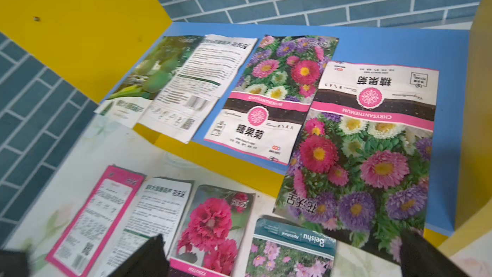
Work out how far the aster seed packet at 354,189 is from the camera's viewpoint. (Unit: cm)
19.9 cm
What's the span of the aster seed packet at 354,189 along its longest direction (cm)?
17.8 cm
